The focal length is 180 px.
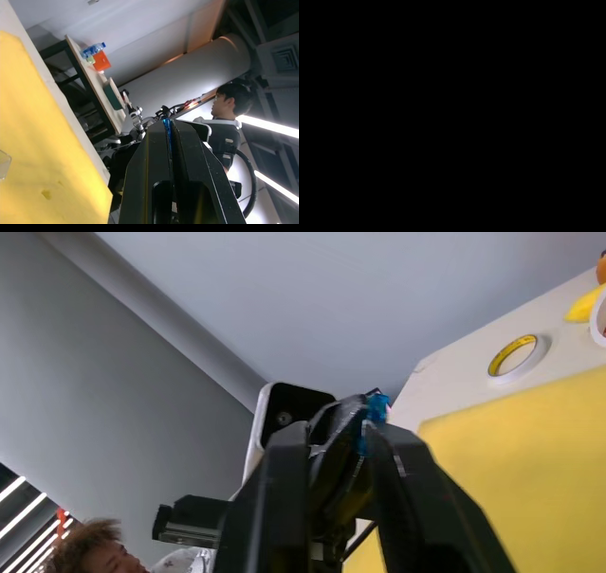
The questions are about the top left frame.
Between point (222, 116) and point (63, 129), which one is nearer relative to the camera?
point (63, 129)

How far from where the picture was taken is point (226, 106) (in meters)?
0.997

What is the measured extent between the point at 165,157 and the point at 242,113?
3.469 ft

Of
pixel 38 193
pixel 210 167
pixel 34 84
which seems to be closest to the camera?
pixel 210 167

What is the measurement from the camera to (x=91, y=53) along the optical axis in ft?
4.083

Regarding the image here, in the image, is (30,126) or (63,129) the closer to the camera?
(30,126)

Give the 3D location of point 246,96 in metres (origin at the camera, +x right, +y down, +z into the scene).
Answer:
(0.512, -0.080, 0.967)

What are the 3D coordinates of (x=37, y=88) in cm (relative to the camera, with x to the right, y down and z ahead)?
(-26.4, -5.4, 42.8)

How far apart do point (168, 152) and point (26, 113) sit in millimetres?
354

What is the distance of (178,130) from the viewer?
80mm

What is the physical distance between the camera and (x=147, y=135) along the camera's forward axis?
7.8cm

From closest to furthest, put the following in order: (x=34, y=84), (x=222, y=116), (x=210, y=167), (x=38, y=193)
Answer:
1. (x=210, y=167)
2. (x=38, y=193)
3. (x=34, y=84)
4. (x=222, y=116)

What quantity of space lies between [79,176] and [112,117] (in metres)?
0.825

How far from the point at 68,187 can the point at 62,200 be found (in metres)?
0.035

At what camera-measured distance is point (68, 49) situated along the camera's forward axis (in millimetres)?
1101

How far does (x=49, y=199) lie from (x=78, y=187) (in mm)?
96

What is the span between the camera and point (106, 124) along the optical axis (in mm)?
1167

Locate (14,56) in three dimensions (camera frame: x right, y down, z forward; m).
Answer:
(-0.298, -0.123, 0.400)

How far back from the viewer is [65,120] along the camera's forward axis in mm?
494

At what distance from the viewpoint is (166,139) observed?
75 millimetres

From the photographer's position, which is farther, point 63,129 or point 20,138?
point 63,129

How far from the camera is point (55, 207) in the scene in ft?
0.934

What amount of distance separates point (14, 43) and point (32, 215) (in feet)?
1.265
